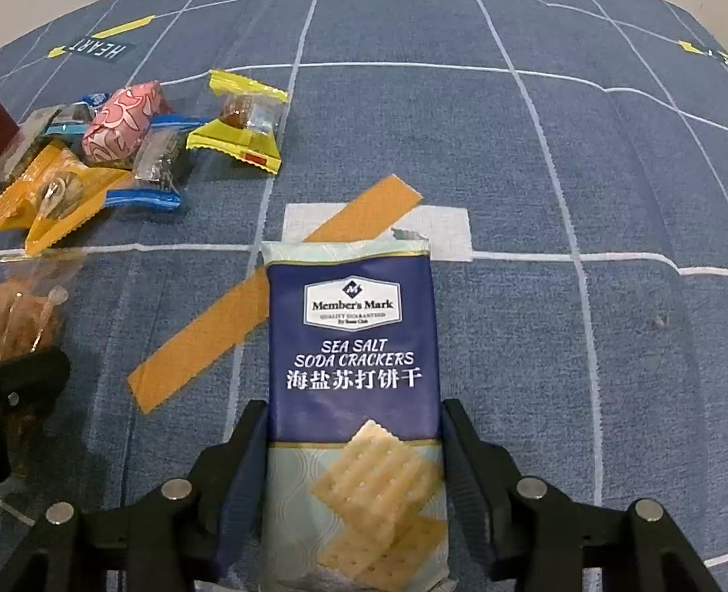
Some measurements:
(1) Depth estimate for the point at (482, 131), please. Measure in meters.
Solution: The depth is 0.18 m.
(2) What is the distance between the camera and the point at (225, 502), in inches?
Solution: 3 in from the camera.
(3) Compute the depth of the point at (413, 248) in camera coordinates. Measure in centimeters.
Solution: Its depth is about 13 cm.
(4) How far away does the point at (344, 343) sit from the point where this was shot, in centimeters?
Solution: Close to 12 cm.
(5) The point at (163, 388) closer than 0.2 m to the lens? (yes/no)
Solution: Yes.
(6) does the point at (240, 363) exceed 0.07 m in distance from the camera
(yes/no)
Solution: Yes.
